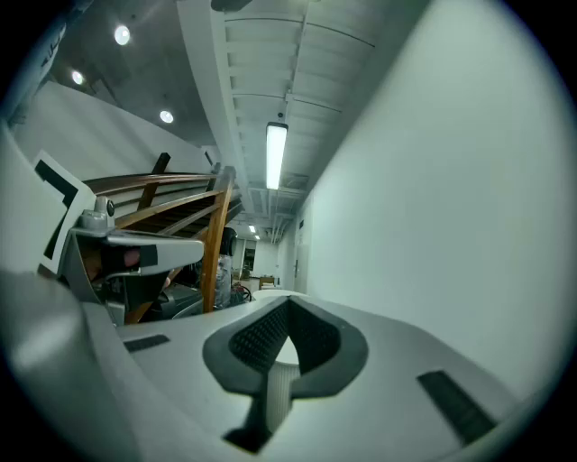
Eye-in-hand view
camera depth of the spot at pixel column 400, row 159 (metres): 0.5
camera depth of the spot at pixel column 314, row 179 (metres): 1.9
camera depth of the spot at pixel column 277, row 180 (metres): 1.9
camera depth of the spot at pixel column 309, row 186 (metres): 2.1
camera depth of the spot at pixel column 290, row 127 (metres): 1.3
